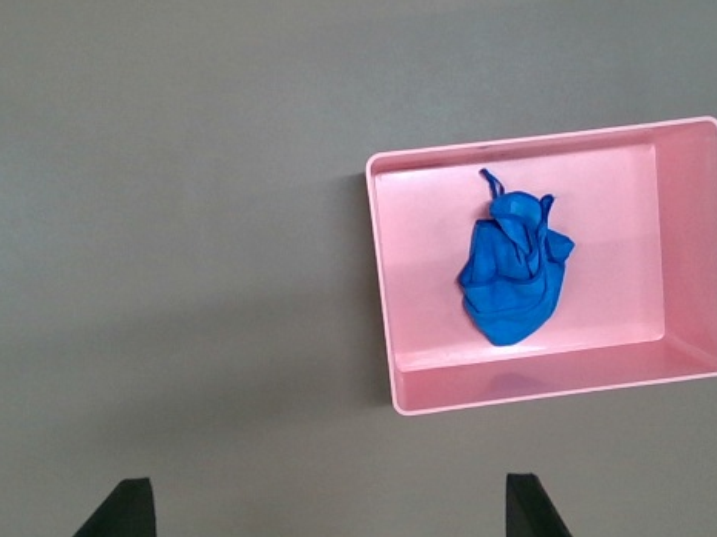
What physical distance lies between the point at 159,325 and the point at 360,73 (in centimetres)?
34.4

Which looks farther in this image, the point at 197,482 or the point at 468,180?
the point at 197,482

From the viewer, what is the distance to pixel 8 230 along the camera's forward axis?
63.5cm

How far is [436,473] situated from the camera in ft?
2.213

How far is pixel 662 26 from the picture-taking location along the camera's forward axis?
0.610m

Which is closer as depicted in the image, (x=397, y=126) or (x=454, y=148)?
(x=454, y=148)

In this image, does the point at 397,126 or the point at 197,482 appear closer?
the point at 397,126

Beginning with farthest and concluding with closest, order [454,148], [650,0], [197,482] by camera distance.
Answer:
[197,482]
[650,0]
[454,148]

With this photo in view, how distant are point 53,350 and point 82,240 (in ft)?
0.413

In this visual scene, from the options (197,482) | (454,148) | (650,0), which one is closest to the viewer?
(454,148)

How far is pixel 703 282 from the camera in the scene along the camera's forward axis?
586mm

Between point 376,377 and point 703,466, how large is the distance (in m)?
0.397

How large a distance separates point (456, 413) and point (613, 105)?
14.69 inches

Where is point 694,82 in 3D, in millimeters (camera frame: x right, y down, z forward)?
(355, -197, 618)

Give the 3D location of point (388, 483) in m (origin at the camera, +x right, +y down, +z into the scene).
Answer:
(0.034, 0.246, 0.676)

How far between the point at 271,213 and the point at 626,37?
0.414 meters

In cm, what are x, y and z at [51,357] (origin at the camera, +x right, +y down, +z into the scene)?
(-33.6, 9.8, 65.3)

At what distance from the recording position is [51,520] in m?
0.679

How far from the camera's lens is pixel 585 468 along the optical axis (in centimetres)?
67.5

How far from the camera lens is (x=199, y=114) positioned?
620 millimetres

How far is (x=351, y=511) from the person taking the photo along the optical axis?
68.0 centimetres

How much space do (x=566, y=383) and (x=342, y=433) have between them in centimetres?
25.0

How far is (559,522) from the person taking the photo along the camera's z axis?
0.123 m
